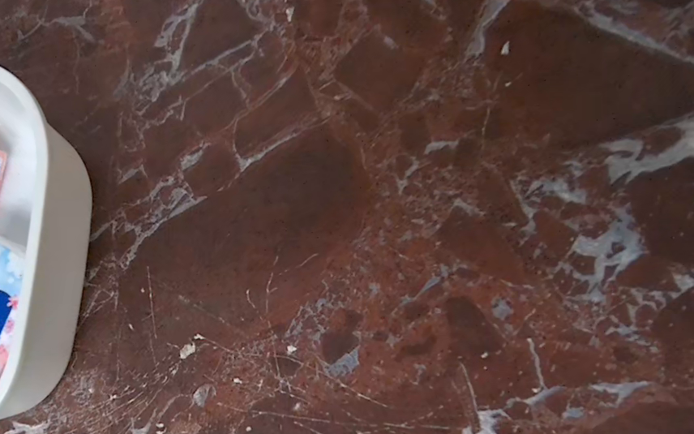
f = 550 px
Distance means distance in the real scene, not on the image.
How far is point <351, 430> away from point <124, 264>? 139 mm or so.
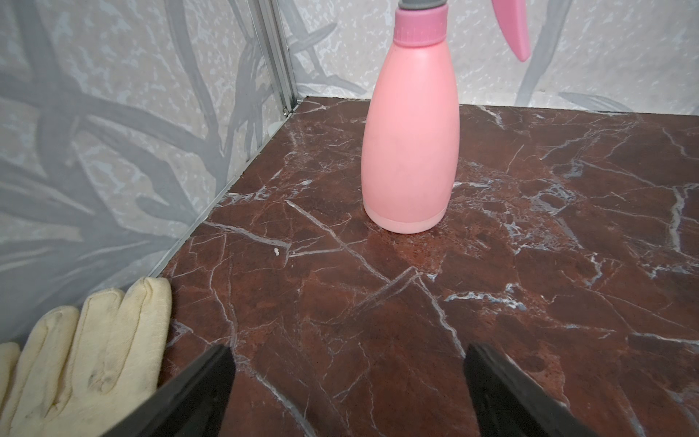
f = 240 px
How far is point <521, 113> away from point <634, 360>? 287 mm or so.
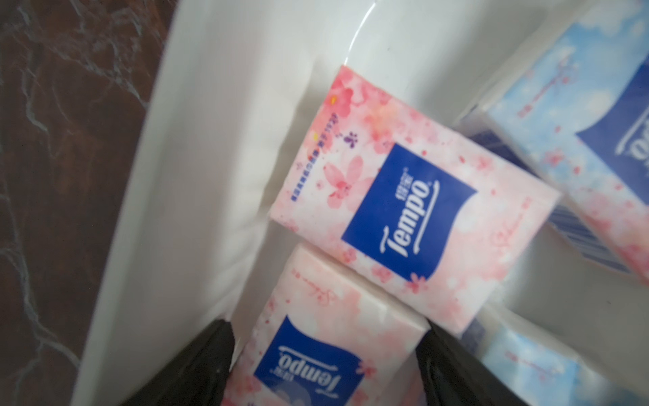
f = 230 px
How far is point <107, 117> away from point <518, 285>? 204 mm or so.
